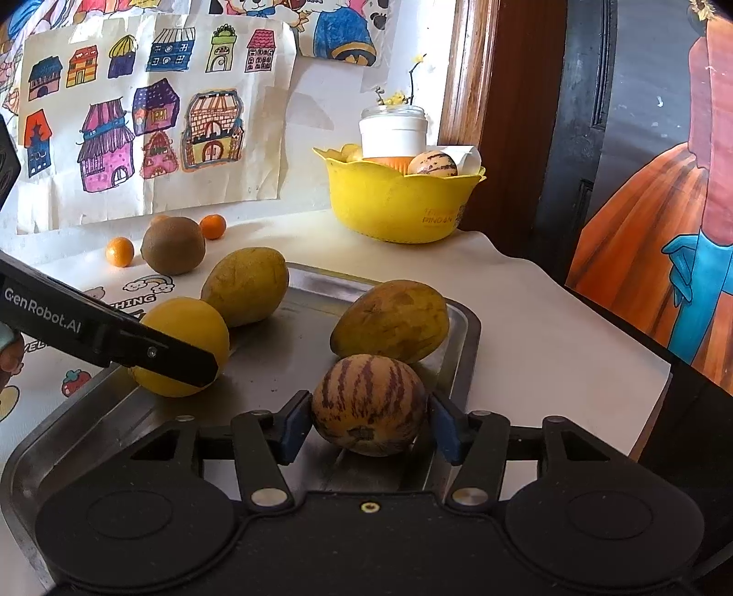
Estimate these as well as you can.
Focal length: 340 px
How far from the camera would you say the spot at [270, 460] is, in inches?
2.7 inches.

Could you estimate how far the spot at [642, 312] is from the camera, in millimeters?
475 millimeters.

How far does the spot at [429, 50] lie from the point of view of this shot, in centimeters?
41.8 centimeters.

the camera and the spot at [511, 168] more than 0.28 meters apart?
Yes.

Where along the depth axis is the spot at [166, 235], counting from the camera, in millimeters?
274 millimeters.

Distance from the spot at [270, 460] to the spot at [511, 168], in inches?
22.5 inches.

